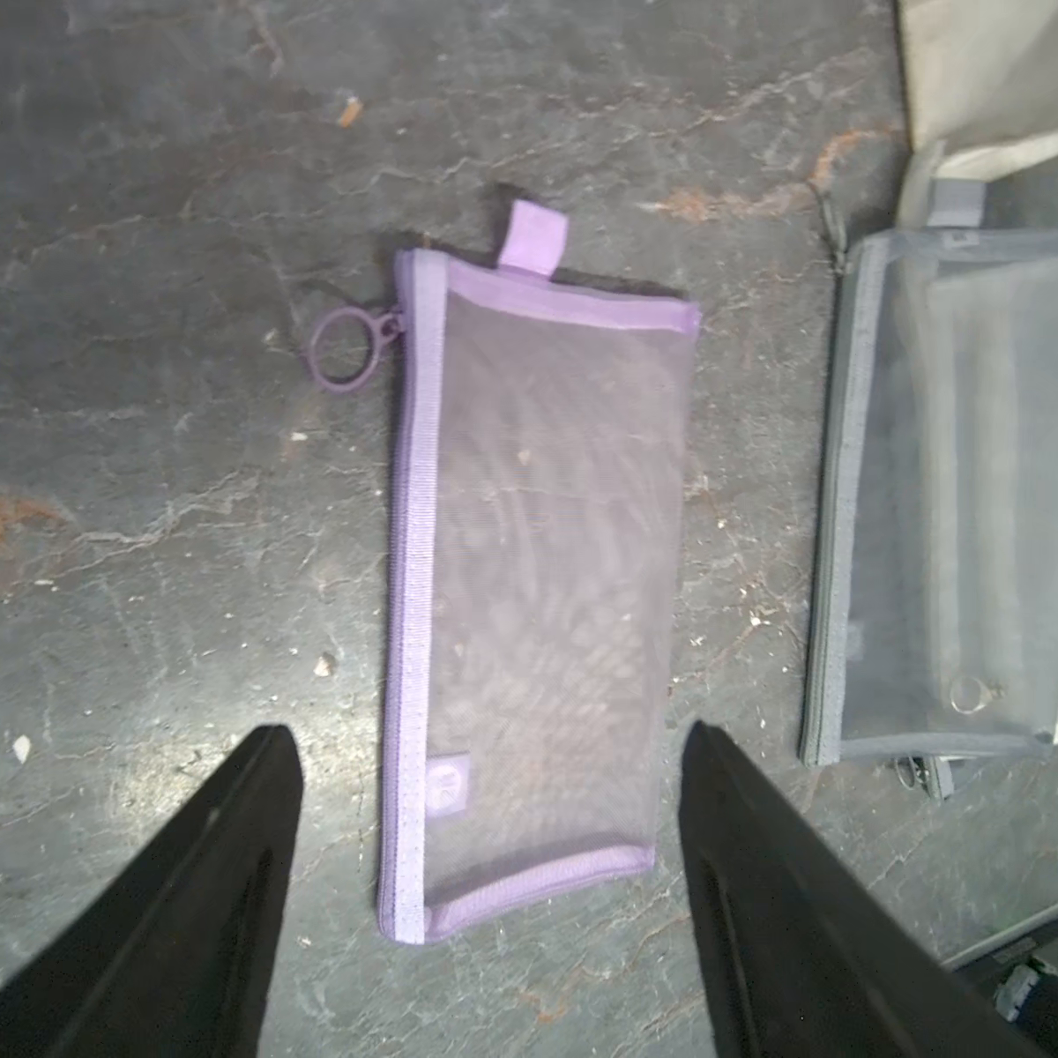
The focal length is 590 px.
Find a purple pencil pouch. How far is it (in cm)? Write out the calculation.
Pixel: (545, 372)
Edges: (509, 230), (561, 892)
Size in the image = √((561 − 509)² + (892 − 230)²) = 664 px
Actual size ≈ 23.3 cm
Depth = focal length × actual size ÷ size in the image = 590 × 23.3 ÷ 664 = 20.7 cm
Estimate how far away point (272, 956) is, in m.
0.083
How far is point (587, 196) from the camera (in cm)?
21.0
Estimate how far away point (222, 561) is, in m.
0.175
